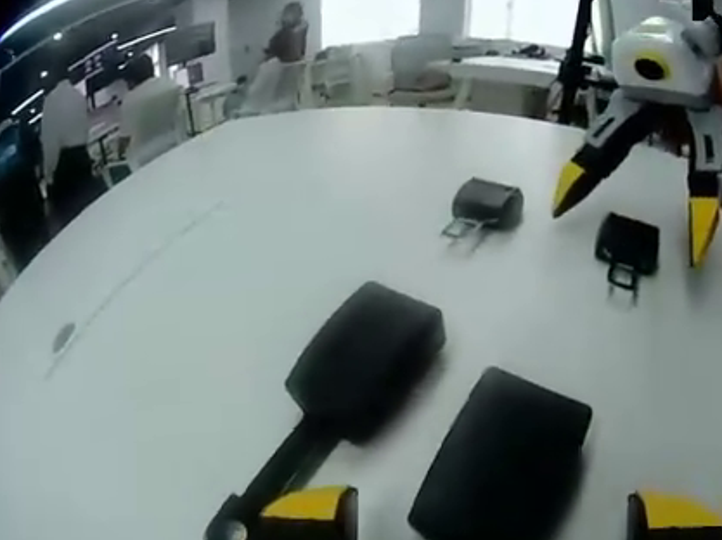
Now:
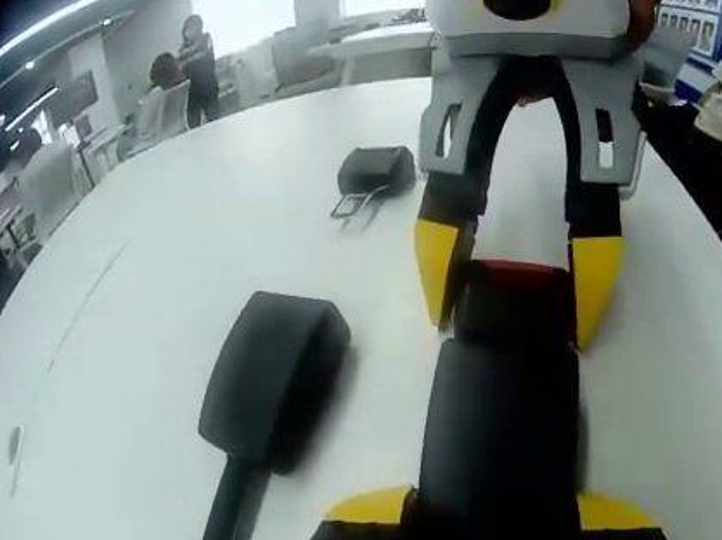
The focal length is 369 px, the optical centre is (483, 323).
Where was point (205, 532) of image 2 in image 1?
[260, 471]
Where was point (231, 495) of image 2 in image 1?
[300, 446]
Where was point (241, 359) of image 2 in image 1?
[346, 334]
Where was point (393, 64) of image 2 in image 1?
[507, 97]
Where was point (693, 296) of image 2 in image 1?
out of view
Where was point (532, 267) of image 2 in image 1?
moved
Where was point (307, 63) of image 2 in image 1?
[425, 74]
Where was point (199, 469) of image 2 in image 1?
[272, 417]
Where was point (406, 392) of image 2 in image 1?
hidden
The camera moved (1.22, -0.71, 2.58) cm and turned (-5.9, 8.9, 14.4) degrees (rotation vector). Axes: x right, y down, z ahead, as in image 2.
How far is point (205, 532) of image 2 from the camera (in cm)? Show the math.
Match in image 1: (260, 471)
Lens distortion: too large to triangulate
Depth ≈ 9.7 cm
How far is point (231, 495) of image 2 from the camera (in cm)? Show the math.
Match in image 1: (300, 446)
Lens distortion: too large to triangulate
Depth ≈ 10.9 cm
